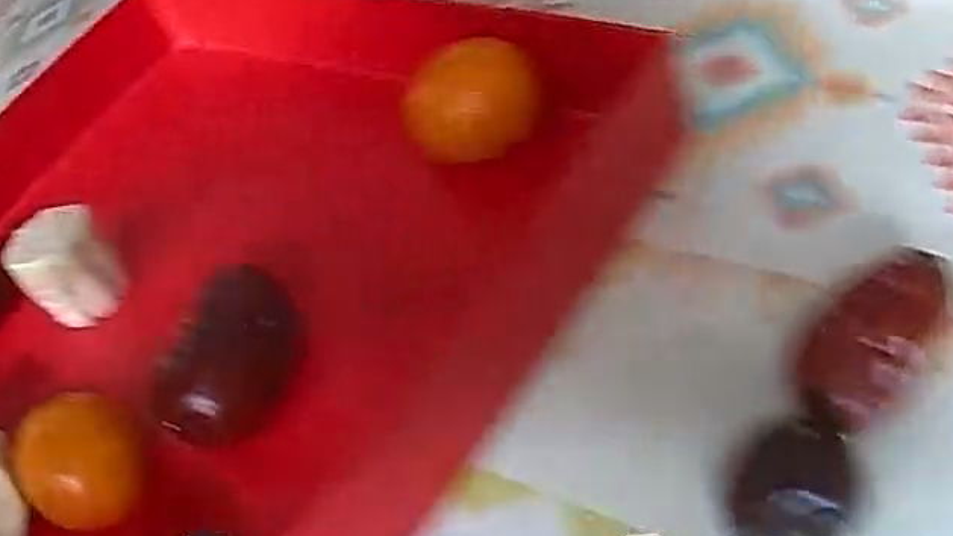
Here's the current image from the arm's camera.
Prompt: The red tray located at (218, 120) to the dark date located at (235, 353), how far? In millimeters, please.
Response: They're about 138 millimeters apart.

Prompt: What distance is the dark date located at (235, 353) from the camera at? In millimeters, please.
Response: 215 millimeters.

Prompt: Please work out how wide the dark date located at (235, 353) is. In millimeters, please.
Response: Best guess: 30 millimeters.

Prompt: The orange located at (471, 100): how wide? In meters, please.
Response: The orange located at (471, 100): about 0.038 meters.

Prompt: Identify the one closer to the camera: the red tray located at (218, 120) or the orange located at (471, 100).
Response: The orange is the nearer one.

